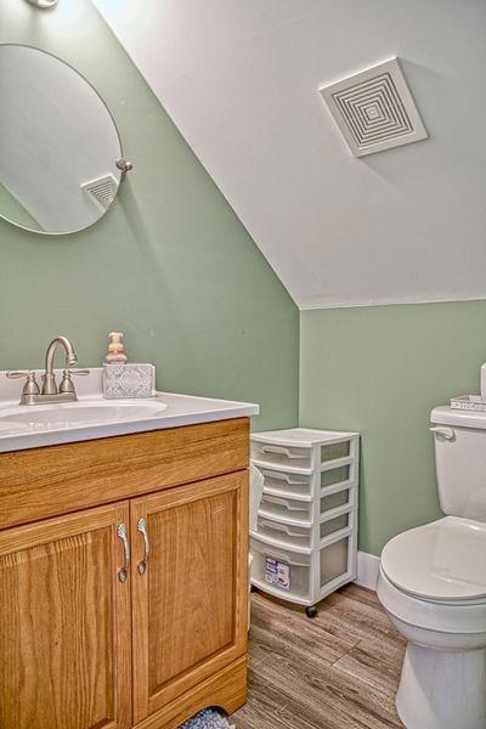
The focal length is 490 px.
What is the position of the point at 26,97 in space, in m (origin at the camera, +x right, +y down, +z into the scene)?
(-0.64, -0.79, 1.44)

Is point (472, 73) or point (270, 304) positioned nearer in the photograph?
point (472, 73)

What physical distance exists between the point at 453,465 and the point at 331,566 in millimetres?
714

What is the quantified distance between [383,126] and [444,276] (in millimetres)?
602

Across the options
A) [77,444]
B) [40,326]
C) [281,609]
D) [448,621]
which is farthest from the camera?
[281,609]

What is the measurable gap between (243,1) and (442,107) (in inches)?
26.0

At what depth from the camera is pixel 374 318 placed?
207 cm

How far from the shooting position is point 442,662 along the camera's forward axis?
1.32 metres

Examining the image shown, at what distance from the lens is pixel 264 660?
1622mm

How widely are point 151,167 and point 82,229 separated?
384 millimetres

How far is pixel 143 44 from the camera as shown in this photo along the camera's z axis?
65.1 inches

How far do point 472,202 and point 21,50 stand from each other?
4.77 feet

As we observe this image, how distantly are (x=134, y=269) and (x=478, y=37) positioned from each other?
1188 mm

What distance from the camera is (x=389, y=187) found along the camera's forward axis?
1.68m

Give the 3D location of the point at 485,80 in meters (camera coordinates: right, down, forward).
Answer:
(0.65, -0.76, 1.30)

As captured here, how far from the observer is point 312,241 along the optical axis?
6.58 feet

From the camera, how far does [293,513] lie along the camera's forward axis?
6.38ft

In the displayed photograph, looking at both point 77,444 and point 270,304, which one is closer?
point 77,444

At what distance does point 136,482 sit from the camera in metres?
1.11

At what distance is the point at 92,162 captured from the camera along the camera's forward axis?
158 cm

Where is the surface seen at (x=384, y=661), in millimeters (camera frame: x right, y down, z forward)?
(472, 990, 1619)

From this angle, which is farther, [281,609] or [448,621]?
[281,609]

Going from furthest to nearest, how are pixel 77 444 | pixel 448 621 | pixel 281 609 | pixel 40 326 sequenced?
pixel 281 609
pixel 40 326
pixel 448 621
pixel 77 444
